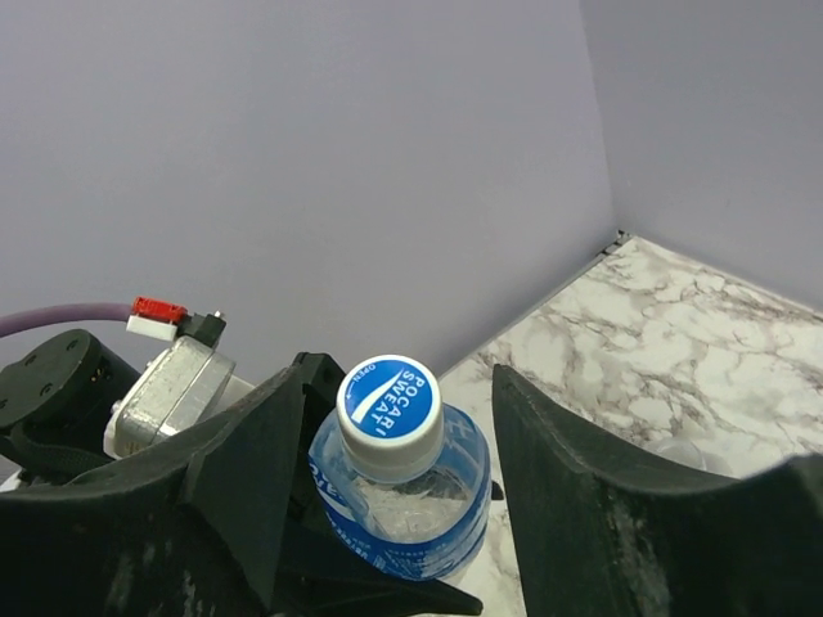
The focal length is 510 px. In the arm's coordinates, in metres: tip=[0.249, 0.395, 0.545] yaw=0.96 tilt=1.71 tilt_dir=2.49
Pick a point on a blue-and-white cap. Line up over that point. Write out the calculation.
Blue-and-white cap: pixel (390, 405)
Spot straight below the gripper: (395, 378)
Error right in the picture ≈ -0.002 m
Error up in the picture ≈ -0.010 m
Picture right, in the arm's axes = (cos(yaw), sin(yaw)) = (cos(0.96), sin(0.96)) = (0.574, 0.819)
Picture up, in the arm's axes = (-sin(yaw), cos(yaw)) = (-0.819, 0.574)
Move = error right · picture right + error up · picture up = -0.002 · (0.574, 0.819) + (-0.010) · (-0.819, 0.574) = (0.007, -0.007) m
Goal = tip + move = (0.249, 0.395) + (0.007, -0.007) = (0.256, 0.388) m
Distance to move = √(0.007² + (-0.007)²) = 0.010 m
Lined up already (within 0.02 m)? 0.010 < 0.02, so yes
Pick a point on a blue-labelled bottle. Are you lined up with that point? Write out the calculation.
Blue-labelled bottle: pixel (399, 459)
Spot straight below the gripper: (395, 378)
Error right in the picture ≈ -0.005 m
Error up in the picture ≈ -0.018 m
Picture right, in the arm's axes = (cos(yaw), sin(yaw)) = (cos(0.96), sin(0.96)) = (0.574, 0.819)
Picture up, in the arm's axes = (-sin(yaw), cos(yaw)) = (-0.819, 0.574)
Move = error right · picture right + error up · picture up = -0.005 · (0.574, 0.819) + (-0.018) · (-0.819, 0.574) = (0.012, -0.014) m
Goal = tip + move = (0.249, 0.395) + (0.012, -0.014) = (0.261, 0.381) m
Distance to move = √(0.012² + (-0.014)²) = 0.018 m
Lined up (within 0.02 m)? 0.018 < 0.02, so yes
